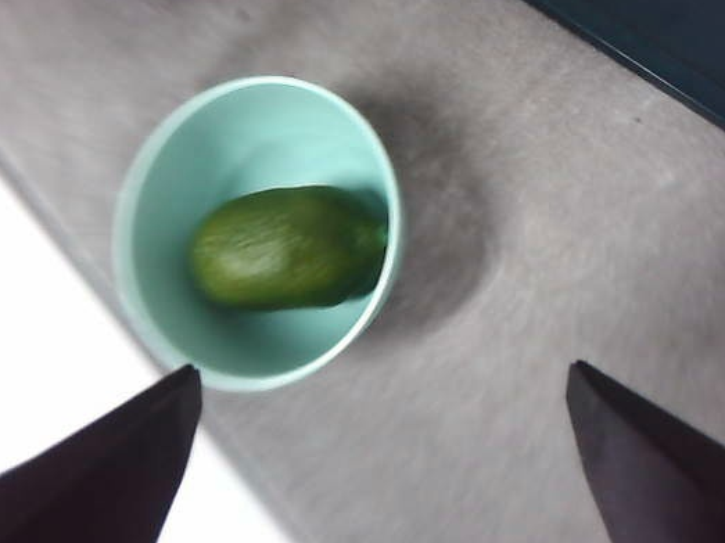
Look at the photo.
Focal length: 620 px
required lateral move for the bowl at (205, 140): left
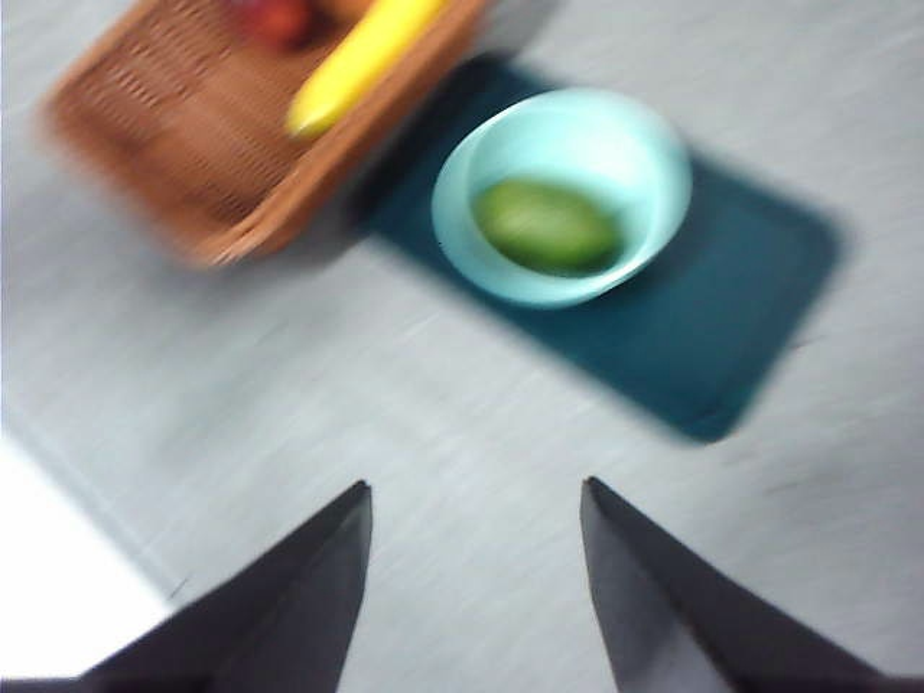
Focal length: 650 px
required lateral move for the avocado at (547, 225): right
